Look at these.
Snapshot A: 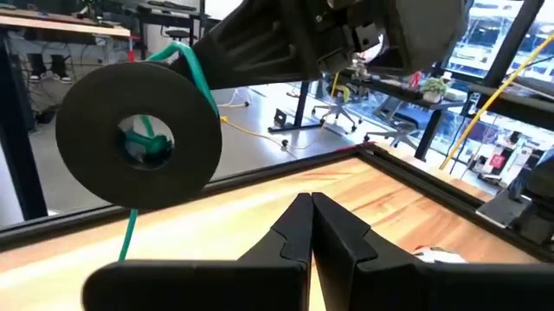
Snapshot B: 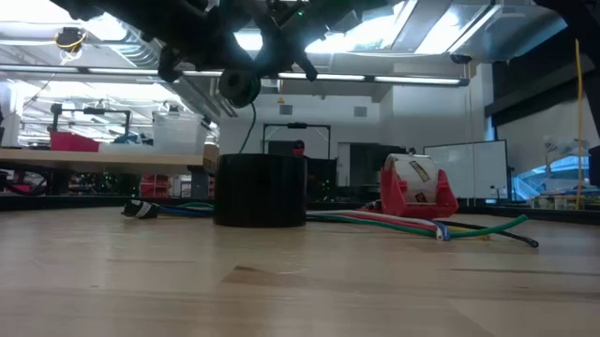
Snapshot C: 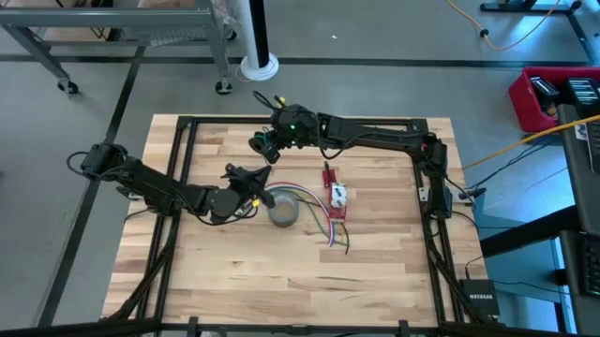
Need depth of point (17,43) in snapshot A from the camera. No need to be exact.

~96 inches.

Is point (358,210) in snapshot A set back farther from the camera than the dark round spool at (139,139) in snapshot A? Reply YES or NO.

YES.

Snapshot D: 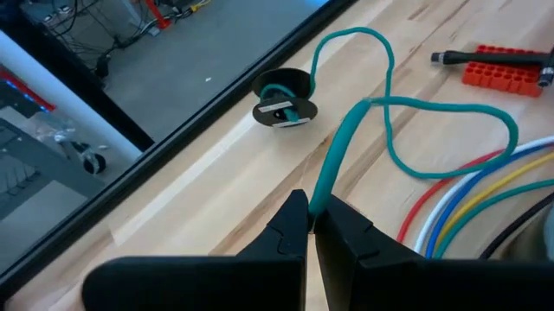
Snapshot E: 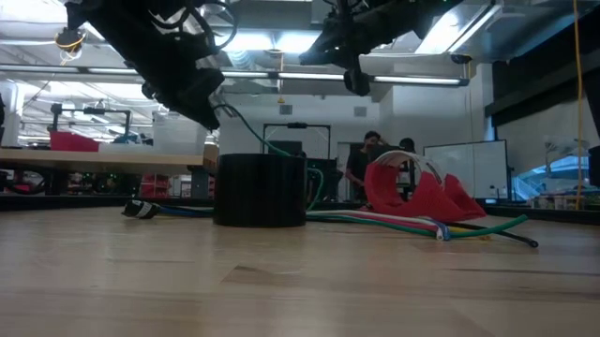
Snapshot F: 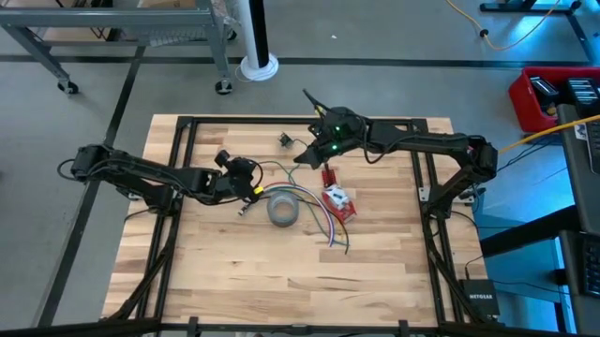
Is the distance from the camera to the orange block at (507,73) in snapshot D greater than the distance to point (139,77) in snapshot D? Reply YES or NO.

NO.

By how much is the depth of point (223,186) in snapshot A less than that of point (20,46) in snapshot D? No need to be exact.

17 inches.

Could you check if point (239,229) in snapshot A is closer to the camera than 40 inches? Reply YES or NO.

YES.

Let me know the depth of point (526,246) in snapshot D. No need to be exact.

~6 inches.

